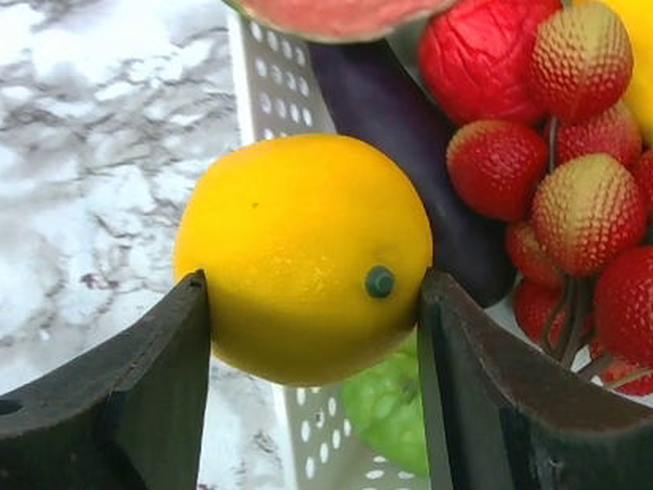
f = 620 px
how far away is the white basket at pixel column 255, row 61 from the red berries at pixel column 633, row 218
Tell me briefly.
About 15.2 centimeters apart.
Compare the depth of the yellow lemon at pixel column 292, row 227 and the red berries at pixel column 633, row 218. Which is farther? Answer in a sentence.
The red berries sit farther back.
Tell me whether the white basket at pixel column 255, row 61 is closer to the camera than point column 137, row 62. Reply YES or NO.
YES.
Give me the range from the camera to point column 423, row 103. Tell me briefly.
26.1 centimeters, roughly.
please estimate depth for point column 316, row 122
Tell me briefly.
Somewhere near 30.1 centimeters.
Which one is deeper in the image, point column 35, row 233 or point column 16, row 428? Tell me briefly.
Point column 35, row 233, by depth.
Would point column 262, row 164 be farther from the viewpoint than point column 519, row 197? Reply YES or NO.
NO.
